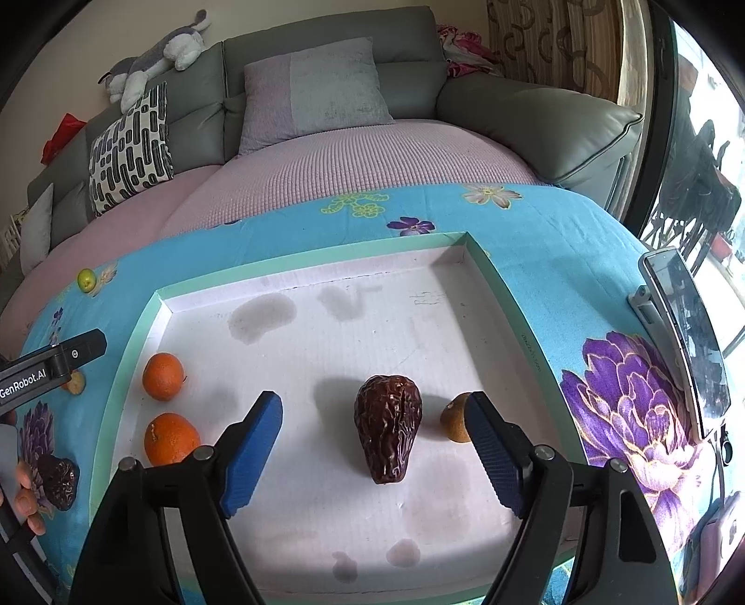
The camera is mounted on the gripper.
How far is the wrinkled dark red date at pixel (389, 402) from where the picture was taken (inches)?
5.1 in

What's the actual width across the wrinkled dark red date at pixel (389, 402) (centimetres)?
2.9 cm

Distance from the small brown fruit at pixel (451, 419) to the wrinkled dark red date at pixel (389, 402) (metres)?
0.032 m

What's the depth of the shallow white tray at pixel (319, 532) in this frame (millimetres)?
115 mm

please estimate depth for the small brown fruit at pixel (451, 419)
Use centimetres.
13.0 cm

